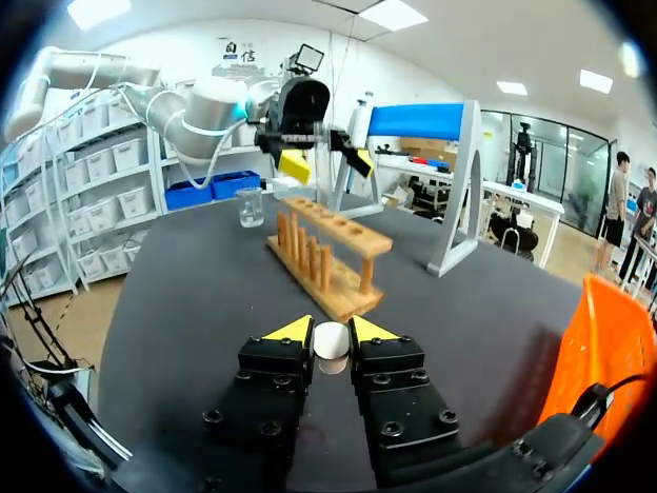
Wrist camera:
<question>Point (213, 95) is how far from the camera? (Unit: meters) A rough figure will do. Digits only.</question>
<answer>0.27</answer>
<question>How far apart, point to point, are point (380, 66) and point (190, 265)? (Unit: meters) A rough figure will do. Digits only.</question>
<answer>3.64</answer>
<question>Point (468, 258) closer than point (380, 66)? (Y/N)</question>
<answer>Y</answer>
